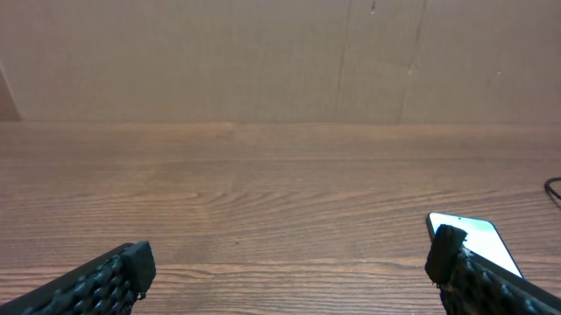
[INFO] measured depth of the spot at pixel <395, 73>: 58.8 cm
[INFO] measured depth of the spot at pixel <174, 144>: 51.7 cm
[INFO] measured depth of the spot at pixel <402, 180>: 43.3 cm
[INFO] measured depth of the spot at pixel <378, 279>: 28.1 cm
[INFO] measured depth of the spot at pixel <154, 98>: 58.8 cm
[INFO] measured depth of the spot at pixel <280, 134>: 56.5 cm
